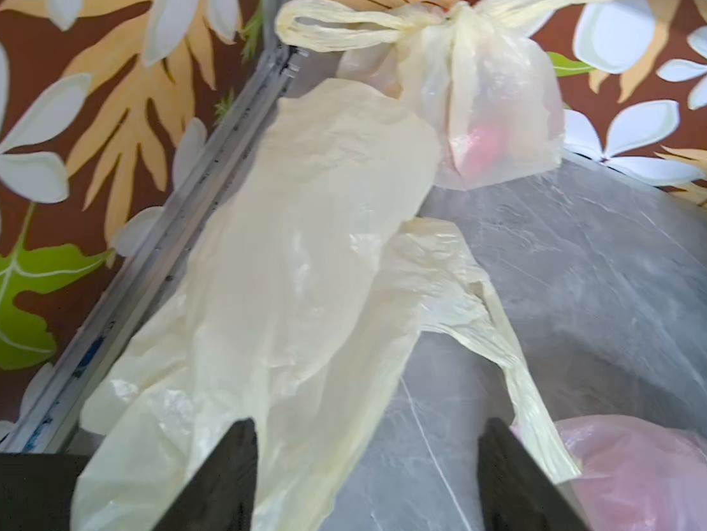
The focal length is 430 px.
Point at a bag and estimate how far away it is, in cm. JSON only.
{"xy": [473, 75], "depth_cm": 40.4}
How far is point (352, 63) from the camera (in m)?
0.475
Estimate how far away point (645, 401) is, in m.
0.434
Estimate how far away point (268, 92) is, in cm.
57.3
